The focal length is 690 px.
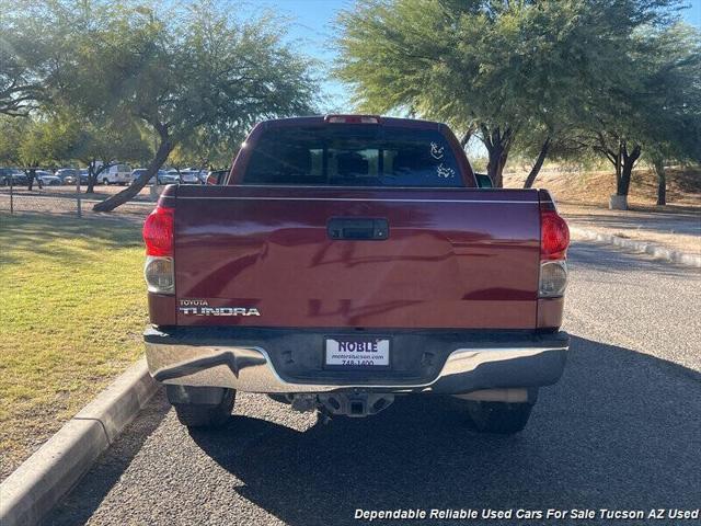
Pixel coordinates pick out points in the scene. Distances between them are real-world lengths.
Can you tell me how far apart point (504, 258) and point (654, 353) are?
12.8 feet

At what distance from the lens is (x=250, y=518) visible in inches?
137

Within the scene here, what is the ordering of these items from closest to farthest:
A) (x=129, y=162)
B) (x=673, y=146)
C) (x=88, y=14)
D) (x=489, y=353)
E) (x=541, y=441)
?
(x=489, y=353) < (x=541, y=441) < (x=88, y=14) < (x=673, y=146) < (x=129, y=162)

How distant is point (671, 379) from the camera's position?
5910 millimetres

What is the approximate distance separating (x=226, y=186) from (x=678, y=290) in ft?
29.0

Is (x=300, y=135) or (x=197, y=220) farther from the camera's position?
(x=300, y=135)

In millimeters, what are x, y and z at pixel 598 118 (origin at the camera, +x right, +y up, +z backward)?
(10653, 6185, -29719)

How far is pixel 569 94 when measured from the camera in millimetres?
22047

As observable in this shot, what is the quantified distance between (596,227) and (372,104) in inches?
368

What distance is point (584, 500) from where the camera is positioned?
3707 mm

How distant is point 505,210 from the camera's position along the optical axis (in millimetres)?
3635

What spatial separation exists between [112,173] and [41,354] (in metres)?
58.4

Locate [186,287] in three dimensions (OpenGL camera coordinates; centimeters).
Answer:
(-86, -13, -364)

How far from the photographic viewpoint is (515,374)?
12.0ft

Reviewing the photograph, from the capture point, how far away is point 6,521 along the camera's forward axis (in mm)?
3141

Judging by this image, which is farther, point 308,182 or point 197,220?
point 308,182

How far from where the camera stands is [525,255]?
3645 millimetres

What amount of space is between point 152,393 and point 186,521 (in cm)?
206

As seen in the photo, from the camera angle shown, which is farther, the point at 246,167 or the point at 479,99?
the point at 479,99

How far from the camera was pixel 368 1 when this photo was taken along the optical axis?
81.9 ft

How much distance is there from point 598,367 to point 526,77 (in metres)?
17.4

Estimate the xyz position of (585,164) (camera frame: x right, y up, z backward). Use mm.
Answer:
(14830, 6188, -43688)

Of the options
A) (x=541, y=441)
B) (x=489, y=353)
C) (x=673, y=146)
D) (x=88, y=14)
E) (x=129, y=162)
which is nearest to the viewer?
(x=489, y=353)
